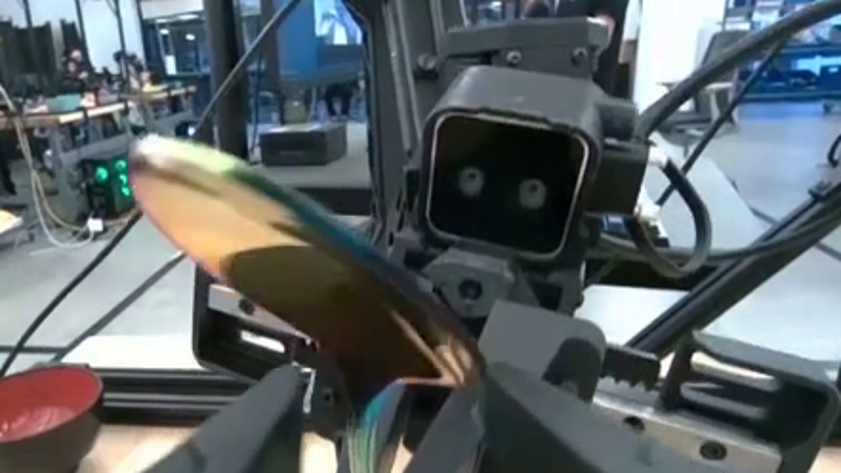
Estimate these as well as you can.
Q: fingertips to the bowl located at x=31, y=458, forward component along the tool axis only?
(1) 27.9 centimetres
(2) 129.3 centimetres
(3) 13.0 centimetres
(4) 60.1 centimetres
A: (1)
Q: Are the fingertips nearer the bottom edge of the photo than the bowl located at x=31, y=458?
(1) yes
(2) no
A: (2)
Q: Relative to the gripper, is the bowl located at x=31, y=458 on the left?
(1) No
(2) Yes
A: (2)
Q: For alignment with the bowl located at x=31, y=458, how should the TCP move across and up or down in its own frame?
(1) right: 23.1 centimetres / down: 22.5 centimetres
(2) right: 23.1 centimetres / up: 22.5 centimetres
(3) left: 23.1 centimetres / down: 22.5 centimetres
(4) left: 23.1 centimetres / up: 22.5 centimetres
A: (3)
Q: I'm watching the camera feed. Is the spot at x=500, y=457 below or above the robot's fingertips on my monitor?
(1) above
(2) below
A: (2)
